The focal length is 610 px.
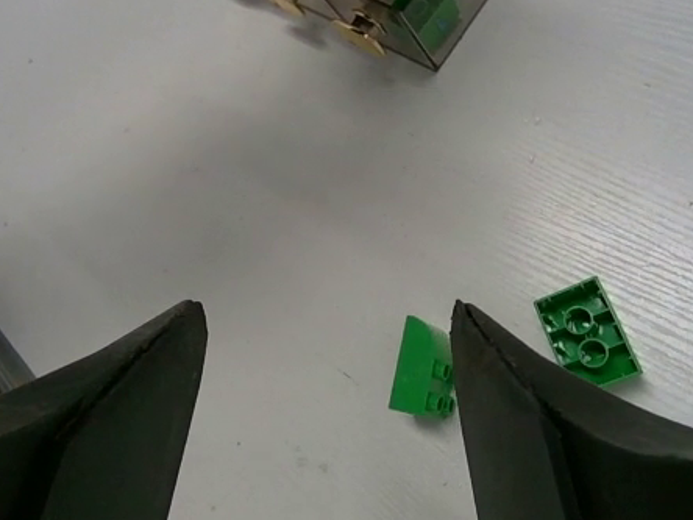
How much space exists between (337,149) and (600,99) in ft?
0.530

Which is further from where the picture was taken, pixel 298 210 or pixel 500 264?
pixel 298 210

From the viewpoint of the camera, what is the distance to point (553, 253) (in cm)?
31.4

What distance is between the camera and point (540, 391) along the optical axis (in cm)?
9.1

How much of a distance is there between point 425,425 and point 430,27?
22.2 cm

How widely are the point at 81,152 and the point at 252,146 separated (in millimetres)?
193

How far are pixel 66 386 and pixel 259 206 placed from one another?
0.333 m

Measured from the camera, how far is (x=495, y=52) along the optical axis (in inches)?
14.22

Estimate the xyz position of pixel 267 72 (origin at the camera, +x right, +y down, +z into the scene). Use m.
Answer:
(-0.058, -0.139, 0.450)

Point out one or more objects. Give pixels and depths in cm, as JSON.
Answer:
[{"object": "flat brick", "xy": [587, 330], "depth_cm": 27.5}, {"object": "tipped brick", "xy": [420, 369], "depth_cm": 29.9}]

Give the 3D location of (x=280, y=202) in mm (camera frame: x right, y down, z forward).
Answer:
(-44, -39, 412)

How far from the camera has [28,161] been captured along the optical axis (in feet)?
1.889

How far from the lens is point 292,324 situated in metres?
0.381

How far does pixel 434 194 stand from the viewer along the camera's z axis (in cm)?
35.6

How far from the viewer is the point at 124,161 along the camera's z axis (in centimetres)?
50.5

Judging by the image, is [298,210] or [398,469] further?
[298,210]

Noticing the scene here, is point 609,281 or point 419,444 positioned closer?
point 609,281

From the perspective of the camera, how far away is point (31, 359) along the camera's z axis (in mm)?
496
